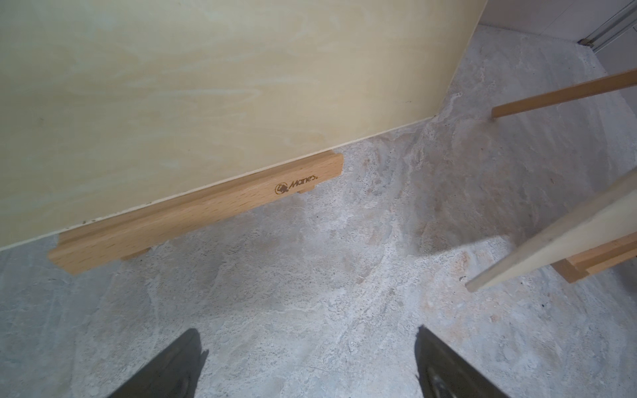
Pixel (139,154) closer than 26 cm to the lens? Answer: yes
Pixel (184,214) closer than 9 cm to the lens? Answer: no
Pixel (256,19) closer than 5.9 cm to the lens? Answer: no
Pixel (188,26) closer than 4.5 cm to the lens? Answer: no
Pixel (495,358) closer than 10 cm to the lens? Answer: no
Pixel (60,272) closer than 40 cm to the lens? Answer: yes
